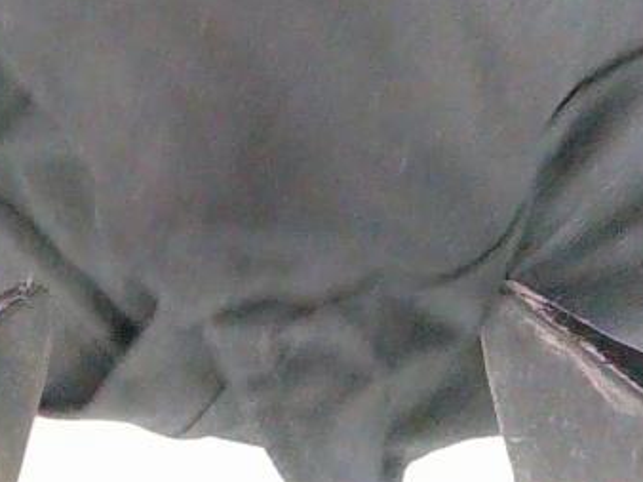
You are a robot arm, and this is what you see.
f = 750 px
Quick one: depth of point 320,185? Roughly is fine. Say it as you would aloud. Five inches
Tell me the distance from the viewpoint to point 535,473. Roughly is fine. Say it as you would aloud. Five inches
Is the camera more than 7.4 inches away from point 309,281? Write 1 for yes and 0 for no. 0
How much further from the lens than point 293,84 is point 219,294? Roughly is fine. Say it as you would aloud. One inch
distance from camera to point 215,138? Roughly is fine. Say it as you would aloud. Five inches
